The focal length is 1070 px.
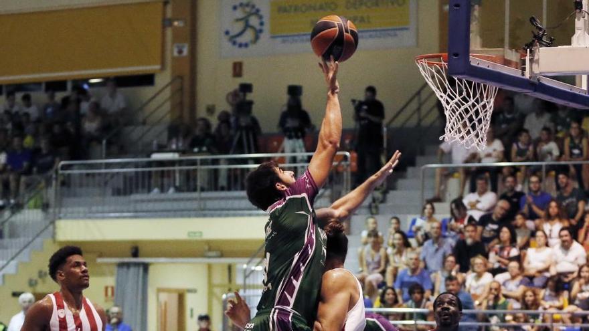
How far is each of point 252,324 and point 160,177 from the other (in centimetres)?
1254

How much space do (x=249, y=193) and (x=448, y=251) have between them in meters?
8.26

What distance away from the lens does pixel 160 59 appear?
20781 millimetres

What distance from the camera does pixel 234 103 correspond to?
18656 millimetres

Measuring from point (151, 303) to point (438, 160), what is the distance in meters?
6.09

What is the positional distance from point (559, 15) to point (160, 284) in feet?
41.0

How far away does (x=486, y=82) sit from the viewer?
267 inches

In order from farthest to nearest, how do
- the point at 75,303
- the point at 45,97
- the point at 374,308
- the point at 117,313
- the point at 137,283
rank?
the point at 45,97
the point at 137,283
the point at 117,313
the point at 374,308
the point at 75,303

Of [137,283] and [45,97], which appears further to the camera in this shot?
[45,97]

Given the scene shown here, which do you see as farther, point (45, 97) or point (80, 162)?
point (45, 97)

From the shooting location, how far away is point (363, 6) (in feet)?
63.0

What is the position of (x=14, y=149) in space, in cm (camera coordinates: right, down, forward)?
(-518, -30, 1983)

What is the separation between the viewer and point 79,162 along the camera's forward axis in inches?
677

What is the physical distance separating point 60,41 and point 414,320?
12363 mm

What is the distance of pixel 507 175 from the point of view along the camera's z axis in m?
13.8

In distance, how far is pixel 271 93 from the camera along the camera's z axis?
20062 millimetres

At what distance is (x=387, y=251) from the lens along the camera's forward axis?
1404cm

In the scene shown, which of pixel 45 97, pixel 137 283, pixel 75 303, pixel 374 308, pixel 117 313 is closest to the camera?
pixel 75 303

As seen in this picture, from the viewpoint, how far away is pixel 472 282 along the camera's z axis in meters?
12.9

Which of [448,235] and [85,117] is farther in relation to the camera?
[85,117]

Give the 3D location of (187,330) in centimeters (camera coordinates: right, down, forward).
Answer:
(-187, 288, 1867)

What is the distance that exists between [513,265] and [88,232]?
772 cm

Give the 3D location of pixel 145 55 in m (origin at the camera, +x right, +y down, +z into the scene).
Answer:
(-2.91, -2.15, 20.95)
